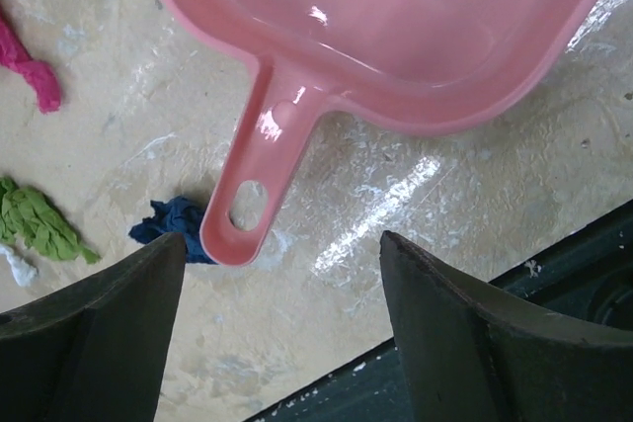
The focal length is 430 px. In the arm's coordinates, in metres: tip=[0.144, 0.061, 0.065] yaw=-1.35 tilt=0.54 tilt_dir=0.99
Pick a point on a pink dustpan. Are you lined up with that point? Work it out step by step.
Pink dustpan: pixel (408, 37)
Going straight down, the gripper lands at: (332, 194)
Gap right in the picture ≈ 0.027 m
Gap up in the picture ≈ 0.072 m
Picture right, in the arm's axes = (cos(yaw), sin(yaw)) = (cos(-1.35), sin(-1.35)) = (0.219, -0.976)
Picture up, in the arm's axes = (-sin(yaw), cos(yaw)) = (0.976, 0.219)
Move = gap right × picture right + gap up × picture up = 0.027 × (0.219, -0.976) + 0.072 × (0.976, 0.219) = (0.076, -0.011) m
Target = tip + move = (0.144, 0.061) + (0.076, -0.011) = (0.220, 0.050) m
Length of the move = √(0.076² + (-0.011)²) = 0.077 m
Lined up (within 0.02 m)? 0.077 ≥ 0.02, so no
